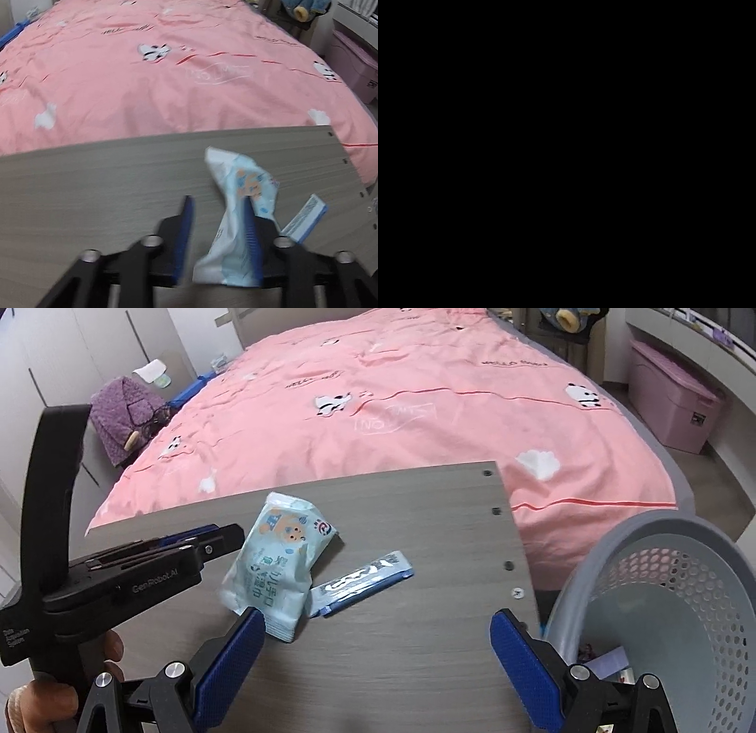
> Estimate the distance from the camera to the pink storage box at 359,69. Report lengths in cm. Reply in plain English.
Somewhere near 115.1 cm.
> Estimate the distance from the camera to the pink cover at 150,63. Report lengths in cm. Reply in plain English.
Somewhere near 42.4 cm.
> Estimate the distance from the camera to the grey wooden table at 67,193. Report lengths in cm. Reply in plain English.
Somewhere near 17.1 cm.
> Estimate the distance from the camera to pixel 104,202. Report lengths in cm. Reply in plain English.
Somewhere near 16.9 cm.
> Estimate the distance from the camera to the blue-and-white wrapper strip at 307,218. Report lengths in cm. Reply in plain English.
Somewhere near 16.4 cm.
> Estimate the distance from the camera to pixel 271,298. Report lengths in cm. Reply in plain English.
Somewhere near 12.4 cm.
> I want to know how far pixel 295,48 is from the camera. Report lengths in cm. Reply in plain English.
62.7 cm or so.
